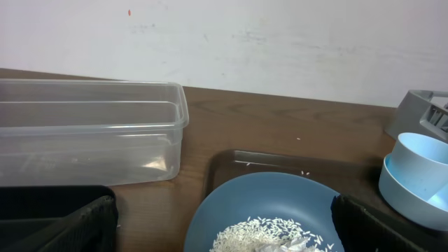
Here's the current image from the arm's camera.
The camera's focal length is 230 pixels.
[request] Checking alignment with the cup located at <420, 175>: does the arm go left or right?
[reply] Right, as far as I can tell.
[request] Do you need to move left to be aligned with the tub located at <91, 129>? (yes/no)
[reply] Yes
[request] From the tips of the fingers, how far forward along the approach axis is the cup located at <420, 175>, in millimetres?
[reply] Around 163 millimetres forward.
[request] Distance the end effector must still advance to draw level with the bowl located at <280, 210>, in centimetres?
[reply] Around 14.8 centimetres to go.
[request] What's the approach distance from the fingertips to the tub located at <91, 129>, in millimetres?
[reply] 146 millimetres from the fingertips.
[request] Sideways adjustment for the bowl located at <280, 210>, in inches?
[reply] I'd say 2.8 inches right.
